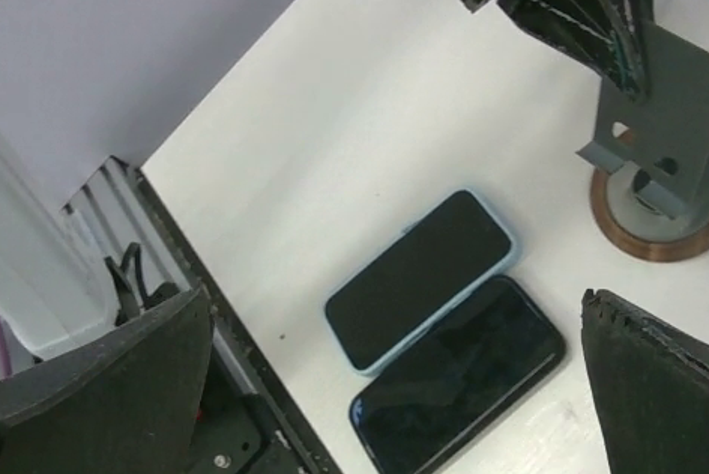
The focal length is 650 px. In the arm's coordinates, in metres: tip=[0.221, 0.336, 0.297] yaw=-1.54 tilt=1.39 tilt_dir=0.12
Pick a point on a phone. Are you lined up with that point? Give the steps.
Phone: pixel (485, 354)
Where the gripper would land if lowered vertically: (612, 461)
Offset right in the image ≈ -0.069 m
Offset up in the image ≈ 0.069 m
Image right, in the arm's axes = (cos(yaw), sin(yaw)) = (cos(-1.54), sin(-1.54)) = (0.031, -1.000)
Image up, in the arm's axes = (-sin(yaw), cos(yaw)) = (1.000, 0.031)
Move = offset right × image right + offset up × image up = -0.069 × (0.031, -1.000) + 0.069 × (1.000, 0.031) = (0.067, 0.071) m
New position = tip + move = (0.221, 0.336) + (0.067, 0.071) = (0.288, 0.407) m
Length of the move = √(0.067² + 0.071²) = 0.098 m
Lined up (within 0.02 m)? 0.098 ≥ 0.02, so no
